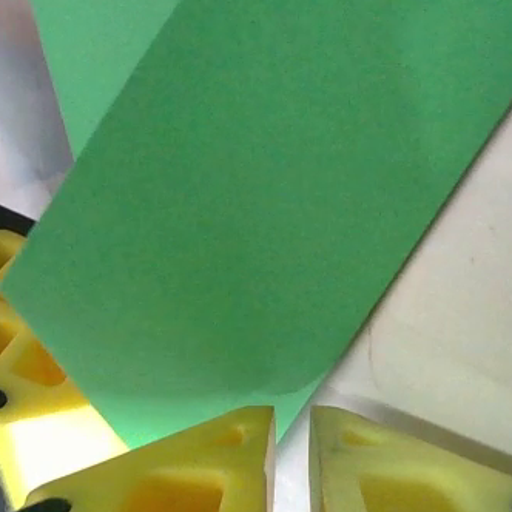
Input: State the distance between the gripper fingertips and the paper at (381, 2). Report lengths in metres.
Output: 0.064
